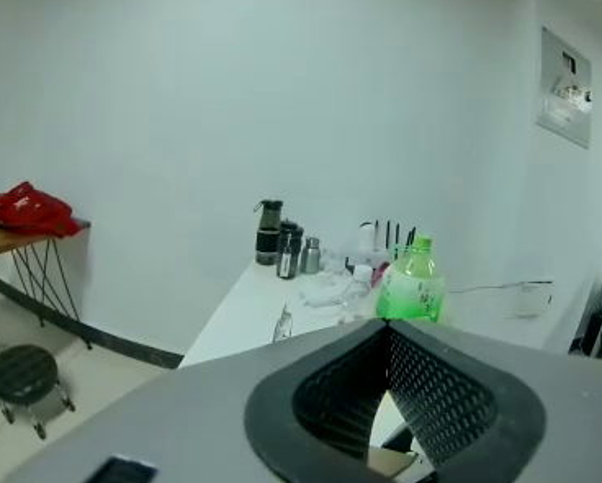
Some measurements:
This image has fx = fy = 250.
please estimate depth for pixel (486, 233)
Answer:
98.6 centimeters
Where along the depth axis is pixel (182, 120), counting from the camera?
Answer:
104.7 centimeters
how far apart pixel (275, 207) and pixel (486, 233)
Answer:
100.0 centimeters
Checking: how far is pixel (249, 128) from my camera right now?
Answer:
103.2 centimeters
